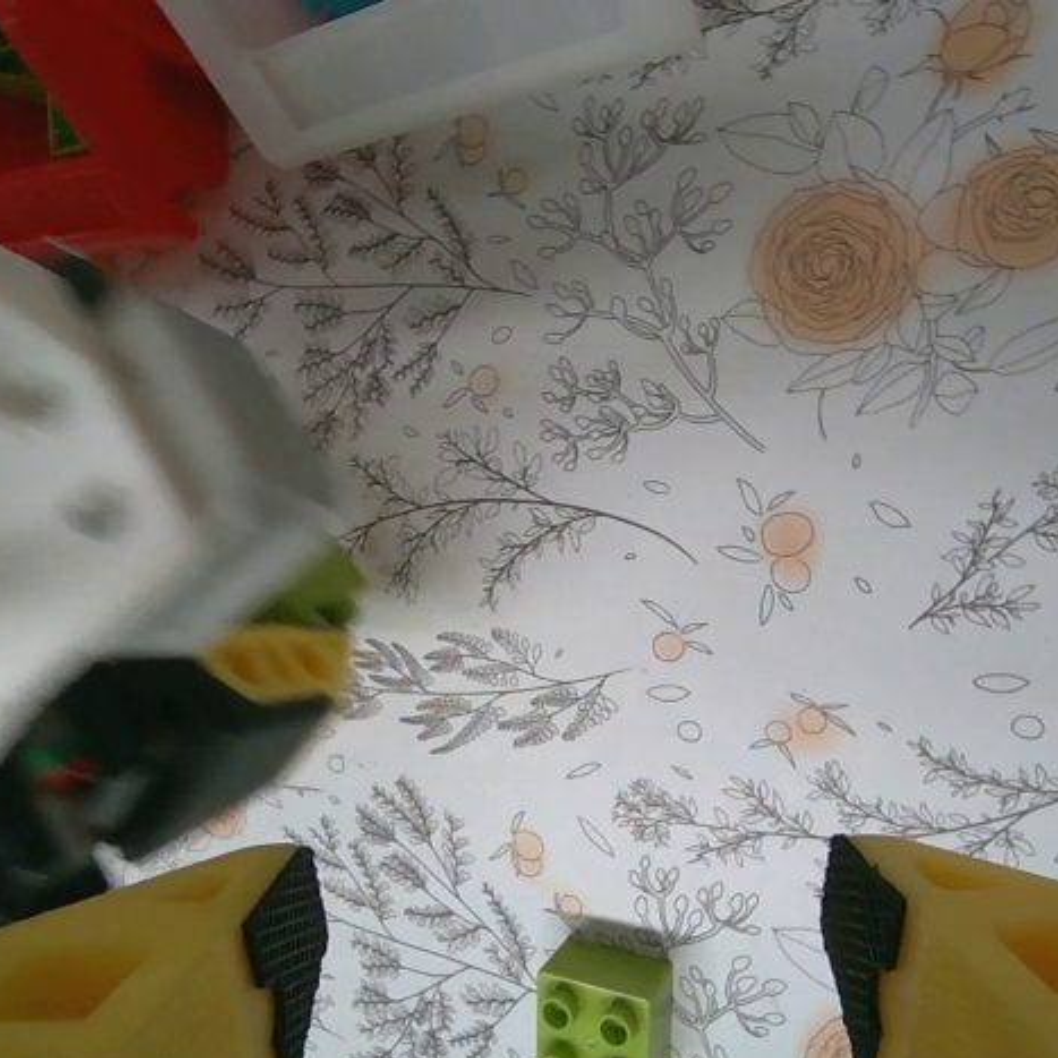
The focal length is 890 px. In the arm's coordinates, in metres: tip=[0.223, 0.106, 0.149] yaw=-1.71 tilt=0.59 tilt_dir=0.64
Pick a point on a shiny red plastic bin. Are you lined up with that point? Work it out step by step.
Shiny red plastic bin: at (103, 159)
Going straight down, the gripper lands at: (803, 667)
Gap right in the image ≈ -0.174 m
Gap up in the image ≈ 0.137 m
Image right, in the arm's axes = (cos(yaw), sin(yaw)) = (cos(-1.71), sin(-1.71)) = (-0.139, -0.990)
Image up, in the arm's axes = (-sin(yaw), cos(yaw)) = (0.990, -0.139)
Move = gap right × image right + gap up × image up = -0.174 × (-0.139, -0.990) + 0.137 × (0.990, -0.139) = (0.160, 0.153) m
New position = tip + move = (0.223, 0.106) + (0.160, 0.153) = (0.383, 0.259) m
Length of the move = √(0.160² + 0.153²) = 0.221 m
Lined up (within 0.02 m)? 0.221 ≥ 0.02, so no
